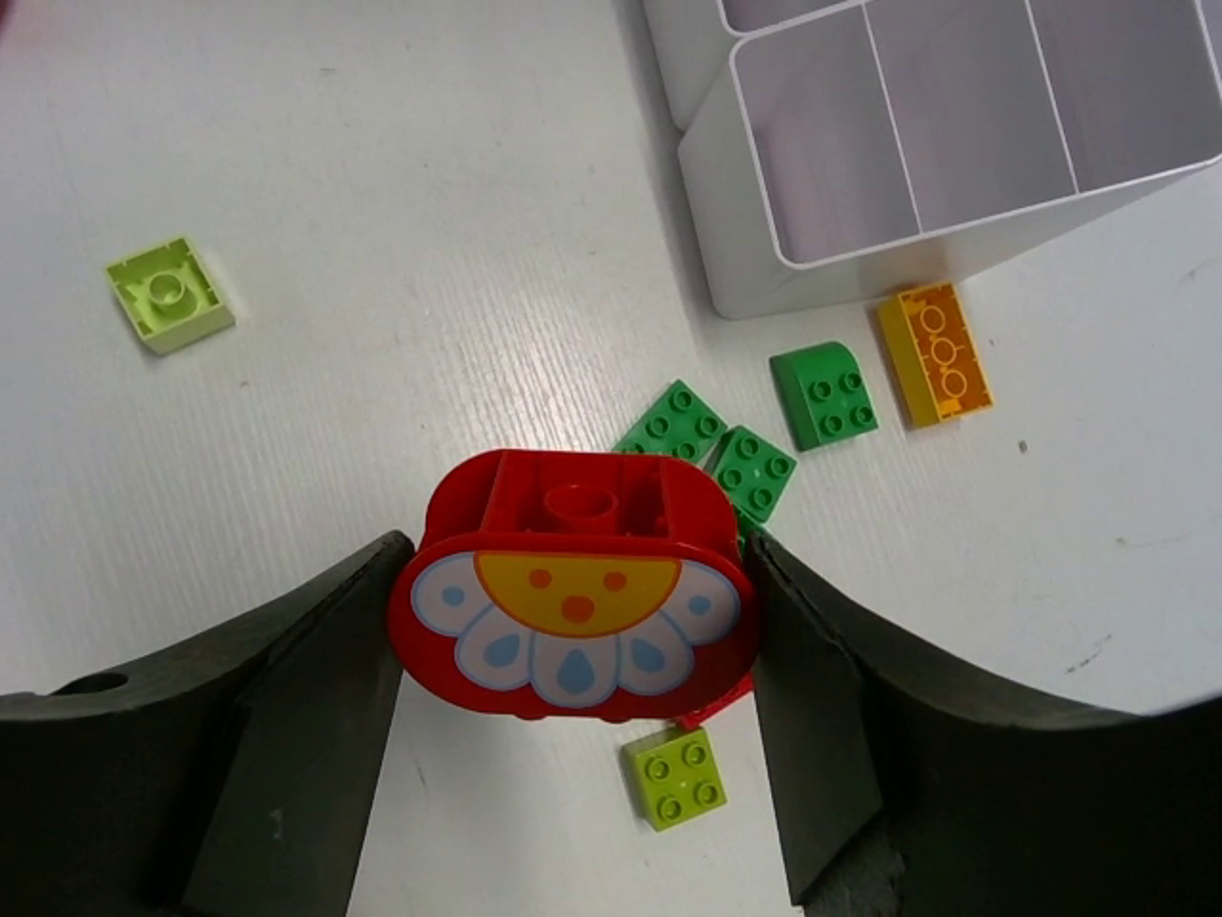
Pushing the green brick at pixel (x=821, y=386) to the red lego at pixel (x=575, y=583) moves it, in depth from the camera, closer
Toward the red lego at pixel (x=575, y=583), the green brick at pixel (x=821, y=386) must move in the image in this vertical direction: down.
To reach the red lego at pixel (x=575, y=583), the green brick at pixel (x=821, y=386) would have to move horizontally in the image, toward the left.
